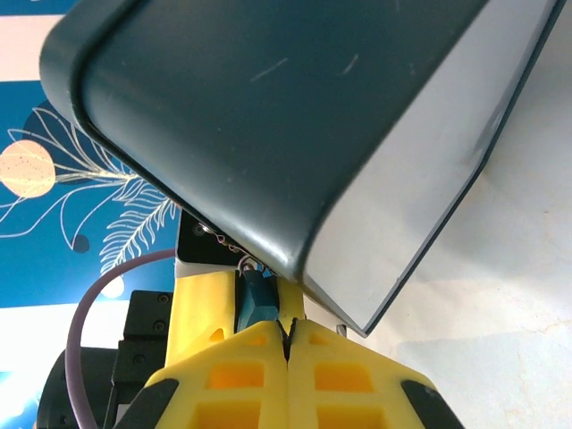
Range to the box at (x=269, y=117) (centimeters)? No need to be exact.
6 cm
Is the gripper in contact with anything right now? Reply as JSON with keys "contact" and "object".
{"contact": "unclear", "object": "dark container with a light interior, right at the fingertips"}
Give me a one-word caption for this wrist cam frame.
Container
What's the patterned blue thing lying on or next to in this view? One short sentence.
The blue sheet with the plant pattern is next to a pale whitish surface.
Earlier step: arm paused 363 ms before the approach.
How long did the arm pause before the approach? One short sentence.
The arm paused for 363 ms before the approach.
The point at (x=257, y=299) is how far from the camera (centimeters)? No need to be exact.
11 cm
Who is nearer to the camera, pixel (x=24, y=312) or pixel (x=533, y=267)?
Pixel (x=533, y=267)
